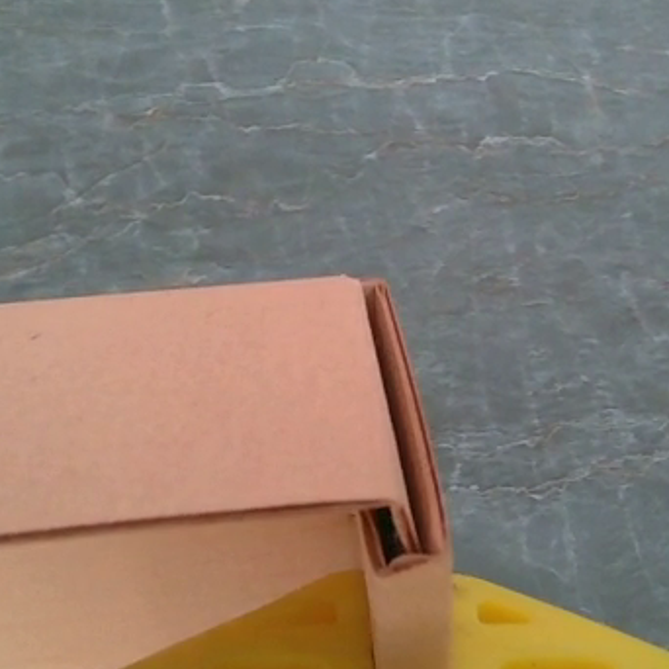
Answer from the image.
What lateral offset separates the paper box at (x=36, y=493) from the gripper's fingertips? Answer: 34mm left
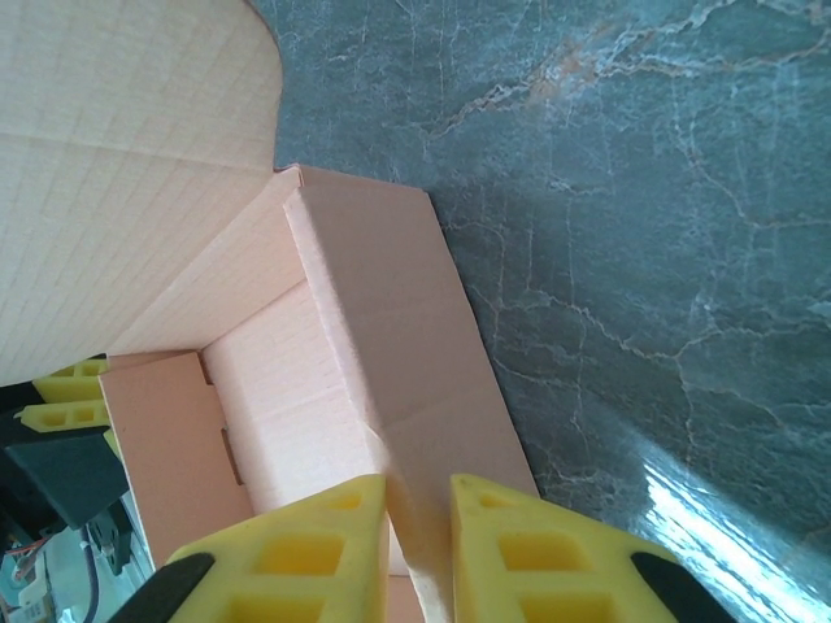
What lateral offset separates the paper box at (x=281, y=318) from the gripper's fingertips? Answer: 48mm left
